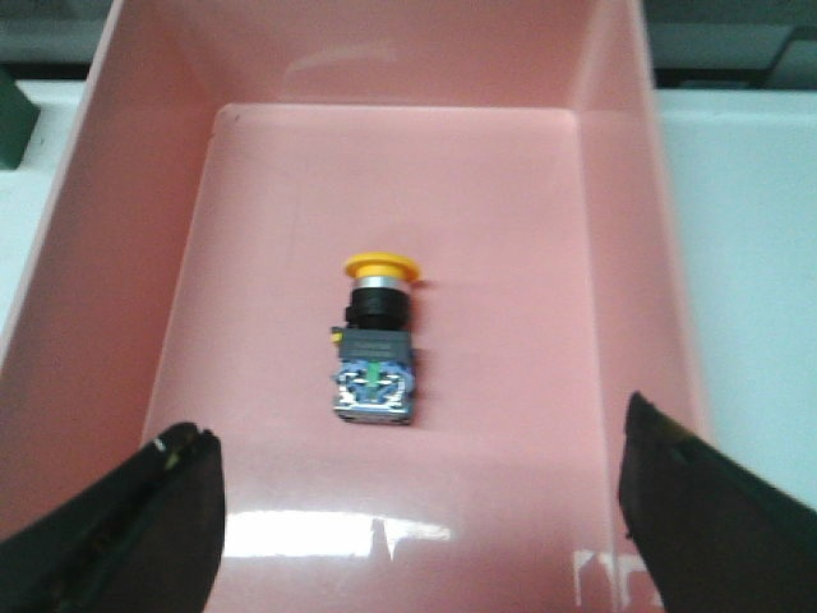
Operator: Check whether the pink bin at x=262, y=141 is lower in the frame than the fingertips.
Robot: No.
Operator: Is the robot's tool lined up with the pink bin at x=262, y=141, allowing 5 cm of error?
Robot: No
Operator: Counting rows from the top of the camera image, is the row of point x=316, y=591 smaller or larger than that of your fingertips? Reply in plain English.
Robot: The row number is larger for point x=316, y=591.
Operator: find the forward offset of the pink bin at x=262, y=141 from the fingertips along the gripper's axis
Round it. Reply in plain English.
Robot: The pink bin at x=262, y=141: 28 cm.
